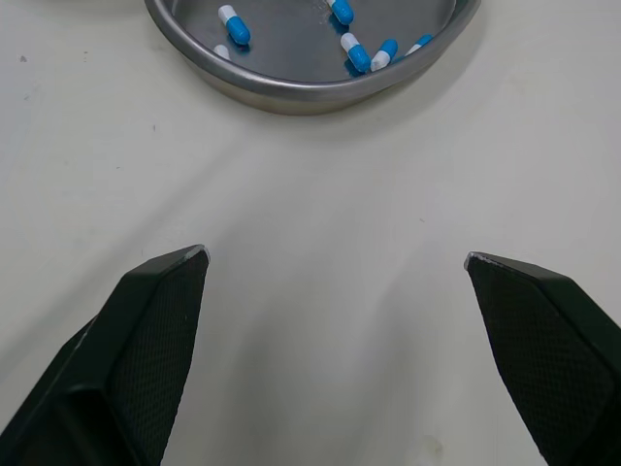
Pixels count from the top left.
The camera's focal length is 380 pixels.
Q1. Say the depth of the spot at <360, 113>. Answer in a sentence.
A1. In this image, the depth of the spot at <360, 113> is roughly 16.5 cm.

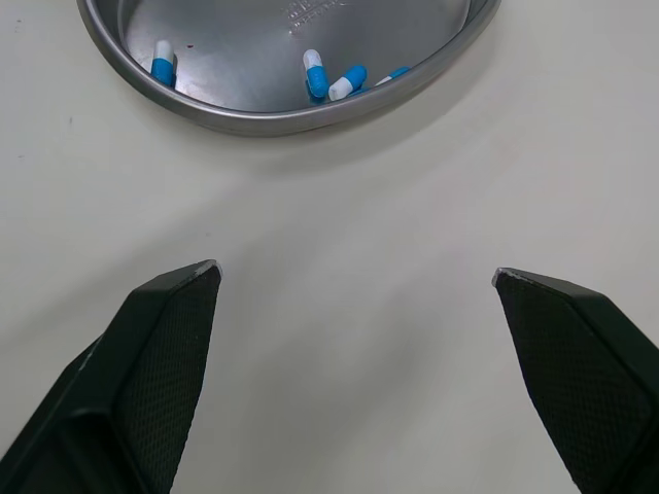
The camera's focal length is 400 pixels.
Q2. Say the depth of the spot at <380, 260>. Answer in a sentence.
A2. In this image, the depth of the spot at <380, 260> is roughly 15.1 cm.

